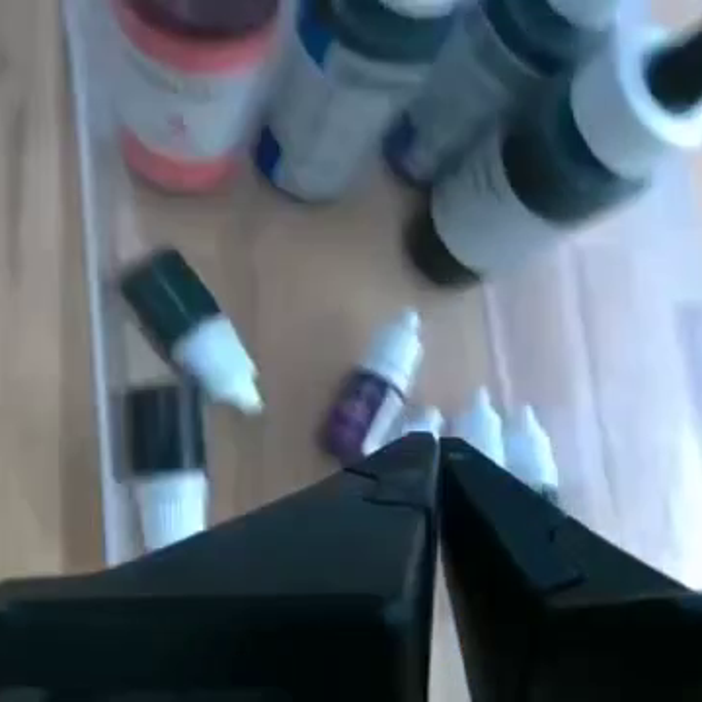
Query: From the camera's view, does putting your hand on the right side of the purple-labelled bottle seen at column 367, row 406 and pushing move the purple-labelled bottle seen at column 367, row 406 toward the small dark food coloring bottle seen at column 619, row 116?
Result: no
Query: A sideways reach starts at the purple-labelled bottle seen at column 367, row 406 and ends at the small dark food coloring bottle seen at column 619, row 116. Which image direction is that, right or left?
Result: right
